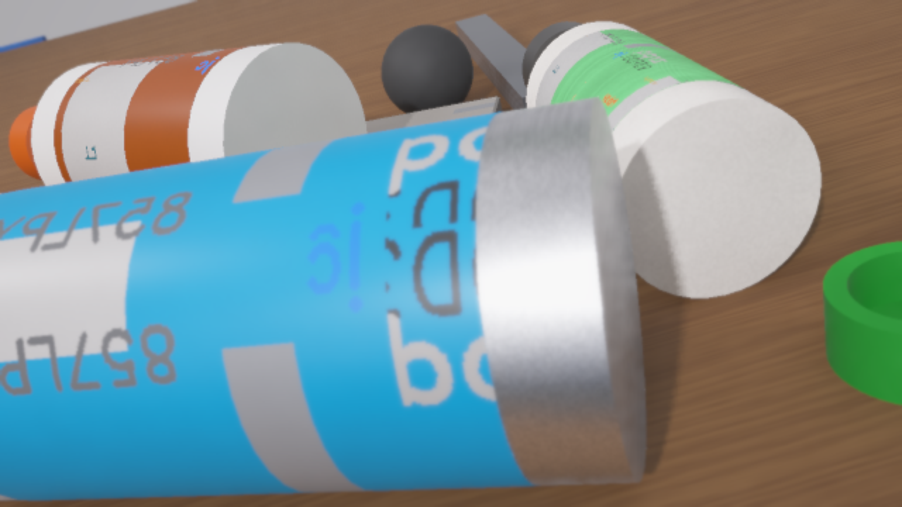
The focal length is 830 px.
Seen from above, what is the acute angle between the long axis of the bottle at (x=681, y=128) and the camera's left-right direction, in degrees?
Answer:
84
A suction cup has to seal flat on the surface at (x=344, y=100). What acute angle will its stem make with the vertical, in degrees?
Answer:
90
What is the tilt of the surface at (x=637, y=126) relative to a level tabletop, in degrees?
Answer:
34
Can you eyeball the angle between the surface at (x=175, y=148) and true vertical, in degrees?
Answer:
19
